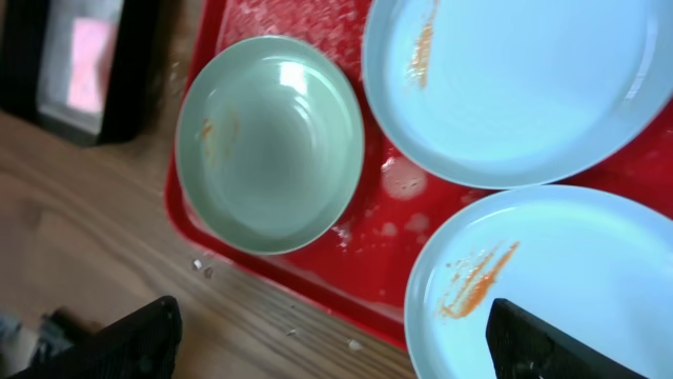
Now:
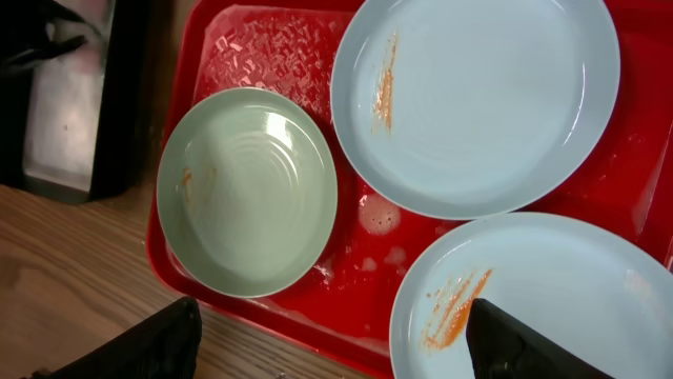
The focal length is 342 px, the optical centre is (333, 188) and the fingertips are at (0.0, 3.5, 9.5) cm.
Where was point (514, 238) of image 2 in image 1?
[546, 212]
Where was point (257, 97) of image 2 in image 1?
[284, 47]
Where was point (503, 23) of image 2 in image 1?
out of view
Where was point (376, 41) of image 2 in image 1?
out of view
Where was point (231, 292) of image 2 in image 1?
[247, 247]
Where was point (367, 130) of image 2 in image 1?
[399, 88]
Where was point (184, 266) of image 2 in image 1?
[202, 220]
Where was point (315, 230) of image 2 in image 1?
[335, 192]
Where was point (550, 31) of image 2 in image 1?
out of view
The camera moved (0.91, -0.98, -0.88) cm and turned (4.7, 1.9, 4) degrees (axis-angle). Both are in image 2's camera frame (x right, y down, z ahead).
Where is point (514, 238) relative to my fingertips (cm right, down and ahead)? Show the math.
Same point in image 1: (546, 212)
Lens distortion: small
Corrected for the turn = (546, 212) rotated by (-4.7, -1.9, -4) degrees = (534, 225)
Disparity in x = 534 − 514 = 20 px
Pixels from centre = 534 − 333 = 201 px
Depth = (focal length × move right − pixels from centre × move ahead) ÷ disparity = (342 × 0.91 − 201 × (-0.88)) ÷ 20 = (311.22 − (-176.88)) ÷ 20 = 488.1 ÷ 20 = 24.4 cm
Right of the camera = (x − centre x) × depth ÷ focal length = (514 − 333) × 24.4 ÷ 342 = 12.9 cm
Down from the camera = (y − centre y) × depth ÷ focal length = (238 − 188) × 24.4 ÷ 342 = 3.6 cm
Offset = (right, down, depth) − fingertips = (12.9, 3.6, 24.4) − (0.0, 3.5, 9.5) = (12.9, 0.1, 14.9) cm
Between the fingers? no
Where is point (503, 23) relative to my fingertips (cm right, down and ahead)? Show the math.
Same point in image 1: out of view, so can't triangulate
Estimated depth ≈ 23.9 cm
Right of the camera = (x − centre x) × depth ÷ focal length = (503 − 333) × 23.9 ÷ 342 = 11.9 cm
Down from the camera = (y − centre y) × depth ÷ focal length = (23 − 188) × 23.9 ÷ 342 = -11.5 cm
Offset = (right, down, depth) − fingertips = (11.9, -11.5, 23.9) − (0.0, 3.5, 9.5) = (11.9, -15.0, 14.4) cm
Between the fingers? no
